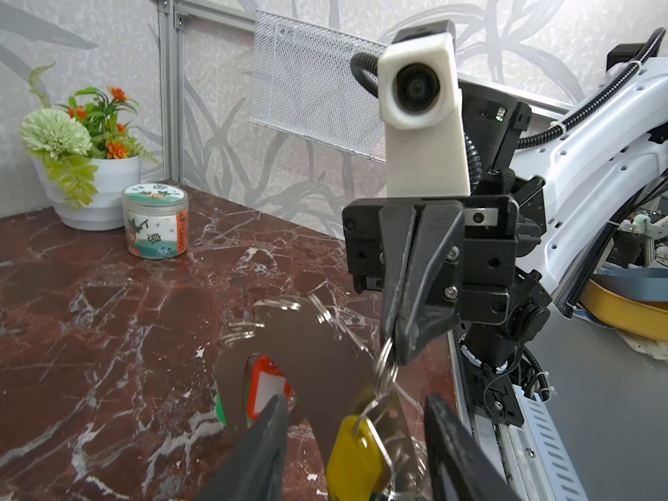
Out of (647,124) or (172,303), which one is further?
(172,303)

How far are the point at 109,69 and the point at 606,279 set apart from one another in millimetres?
1108

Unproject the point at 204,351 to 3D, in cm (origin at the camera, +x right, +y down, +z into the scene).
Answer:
(-14.8, 10.9, 33.9)

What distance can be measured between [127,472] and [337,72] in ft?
2.173

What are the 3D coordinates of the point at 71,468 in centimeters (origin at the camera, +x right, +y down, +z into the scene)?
(-19.6, 15.3, 22.9)

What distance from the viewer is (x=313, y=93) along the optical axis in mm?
640

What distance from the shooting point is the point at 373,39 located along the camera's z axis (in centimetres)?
58.0

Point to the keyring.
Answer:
(381, 369)

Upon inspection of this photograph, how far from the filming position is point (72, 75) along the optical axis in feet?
1.781

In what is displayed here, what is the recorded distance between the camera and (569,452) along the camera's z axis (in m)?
0.313

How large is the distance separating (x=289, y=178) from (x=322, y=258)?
0.261m

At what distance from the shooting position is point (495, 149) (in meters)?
0.209

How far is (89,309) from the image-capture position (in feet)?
1.174

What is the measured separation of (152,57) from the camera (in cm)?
66.6

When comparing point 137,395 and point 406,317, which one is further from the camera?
point 137,395

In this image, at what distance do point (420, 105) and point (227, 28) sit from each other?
0.706 meters

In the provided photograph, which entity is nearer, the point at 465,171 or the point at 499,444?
the point at 465,171

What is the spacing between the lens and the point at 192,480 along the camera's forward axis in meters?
0.234

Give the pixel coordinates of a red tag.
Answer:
(267, 386)
